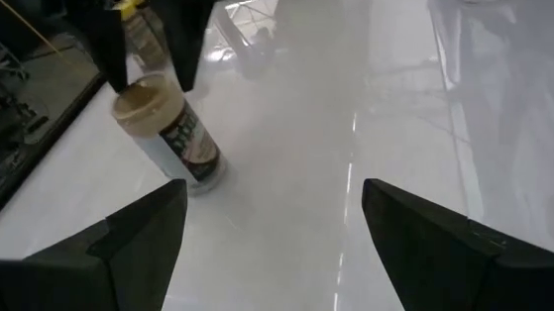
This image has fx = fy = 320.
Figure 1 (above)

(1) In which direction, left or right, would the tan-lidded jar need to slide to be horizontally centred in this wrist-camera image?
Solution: Right.
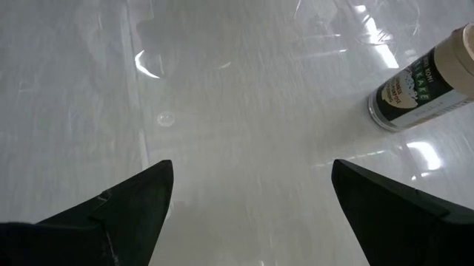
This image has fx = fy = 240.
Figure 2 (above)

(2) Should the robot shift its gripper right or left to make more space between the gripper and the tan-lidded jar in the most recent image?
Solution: Left.
